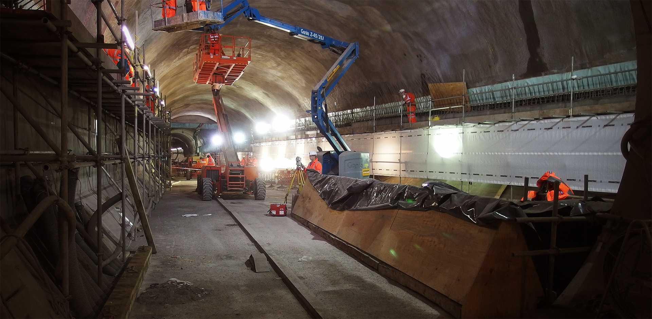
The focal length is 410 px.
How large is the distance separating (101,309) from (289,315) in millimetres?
2024

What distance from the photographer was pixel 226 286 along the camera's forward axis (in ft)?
18.5

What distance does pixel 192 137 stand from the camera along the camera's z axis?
131ft

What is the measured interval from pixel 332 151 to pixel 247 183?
4.16 meters

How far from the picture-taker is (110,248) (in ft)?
21.7

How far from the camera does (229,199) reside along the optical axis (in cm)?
1633

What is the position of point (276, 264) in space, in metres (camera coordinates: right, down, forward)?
(-0.78, 1.65, 6.49)

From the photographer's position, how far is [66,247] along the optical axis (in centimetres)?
351

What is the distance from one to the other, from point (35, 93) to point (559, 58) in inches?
450

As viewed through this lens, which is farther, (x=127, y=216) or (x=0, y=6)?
(x=127, y=216)

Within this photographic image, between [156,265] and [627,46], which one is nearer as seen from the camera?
[156,265]

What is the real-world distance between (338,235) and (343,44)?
1030cm

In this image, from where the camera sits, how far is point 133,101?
848cm

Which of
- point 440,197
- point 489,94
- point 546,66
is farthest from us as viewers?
point 489,94

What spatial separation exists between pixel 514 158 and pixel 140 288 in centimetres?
976

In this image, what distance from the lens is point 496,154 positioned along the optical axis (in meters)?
11.8

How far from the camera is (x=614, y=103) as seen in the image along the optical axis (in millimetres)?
9852

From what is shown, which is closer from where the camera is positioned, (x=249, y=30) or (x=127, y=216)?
(x=127, y=216)

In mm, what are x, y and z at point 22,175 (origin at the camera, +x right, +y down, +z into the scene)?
(-3686, 200, 5016)

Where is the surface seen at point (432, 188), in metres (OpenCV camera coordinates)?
(1.55, 0.43, 5.99)

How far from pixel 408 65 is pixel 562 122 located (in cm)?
634

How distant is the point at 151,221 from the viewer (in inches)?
416

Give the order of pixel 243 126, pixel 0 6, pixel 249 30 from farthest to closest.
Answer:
pixel 243 126
pixel 249 30
pixel 0 6
